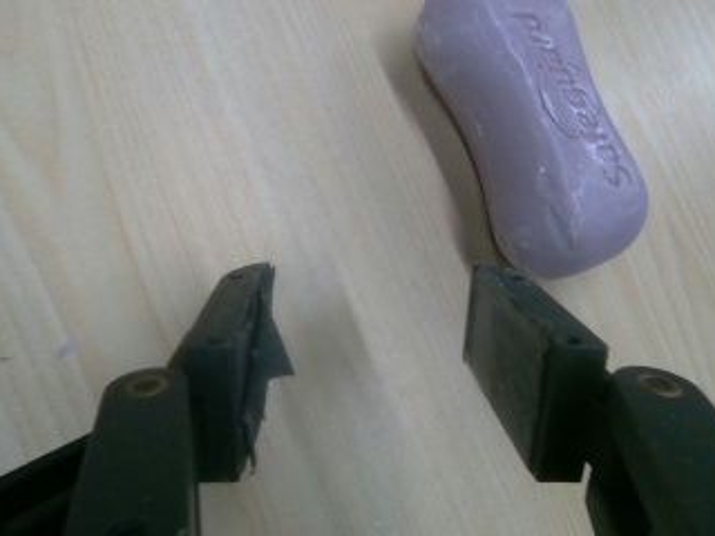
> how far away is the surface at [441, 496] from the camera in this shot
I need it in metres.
0.144
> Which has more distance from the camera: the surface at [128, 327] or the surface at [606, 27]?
surface at [606, 27]
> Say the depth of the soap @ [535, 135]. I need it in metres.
0.137
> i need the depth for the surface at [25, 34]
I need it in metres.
0.119
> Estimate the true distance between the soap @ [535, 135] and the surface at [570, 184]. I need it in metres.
0.017
